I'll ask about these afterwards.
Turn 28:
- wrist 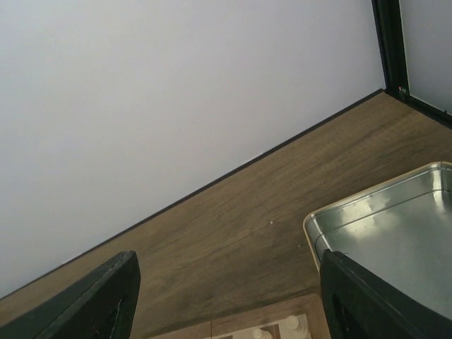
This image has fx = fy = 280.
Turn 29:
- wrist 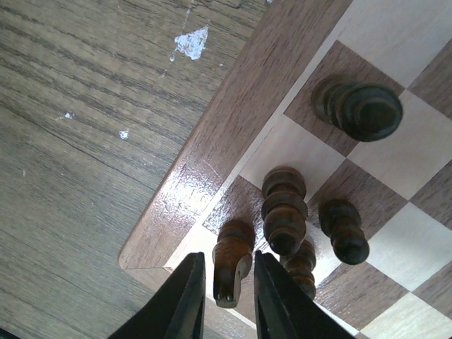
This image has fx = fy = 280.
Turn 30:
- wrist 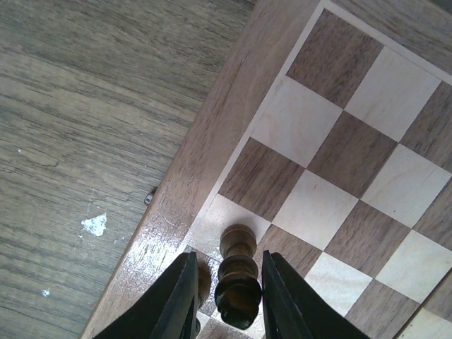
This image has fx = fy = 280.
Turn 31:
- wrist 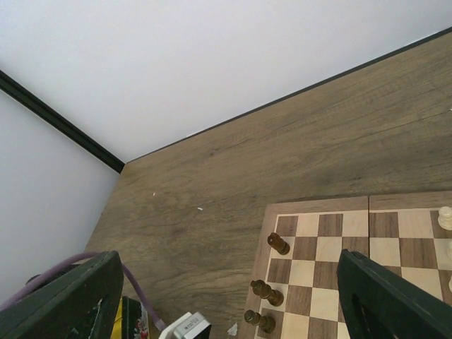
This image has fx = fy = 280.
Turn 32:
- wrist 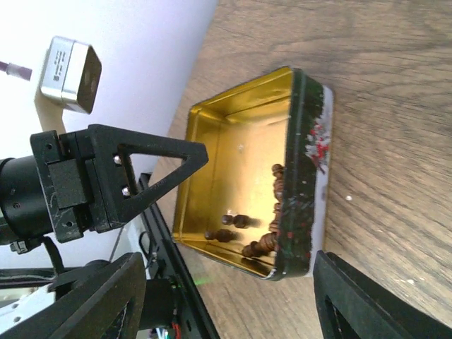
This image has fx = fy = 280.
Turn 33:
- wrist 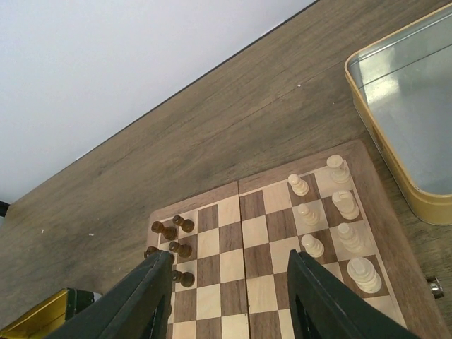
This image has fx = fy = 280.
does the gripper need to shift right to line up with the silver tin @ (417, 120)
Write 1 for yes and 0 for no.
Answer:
1
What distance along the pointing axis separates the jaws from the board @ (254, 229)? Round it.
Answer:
about 7 inches
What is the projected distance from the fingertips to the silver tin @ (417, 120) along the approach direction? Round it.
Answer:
about 8 inches
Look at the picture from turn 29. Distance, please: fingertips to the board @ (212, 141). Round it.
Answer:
about 2 inches
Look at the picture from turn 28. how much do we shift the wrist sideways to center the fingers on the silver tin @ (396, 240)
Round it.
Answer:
right 8 inches
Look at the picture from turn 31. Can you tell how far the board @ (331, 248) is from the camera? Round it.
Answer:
about 13 inches
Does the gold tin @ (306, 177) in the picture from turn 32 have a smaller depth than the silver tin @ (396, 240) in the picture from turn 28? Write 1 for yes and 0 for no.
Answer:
1
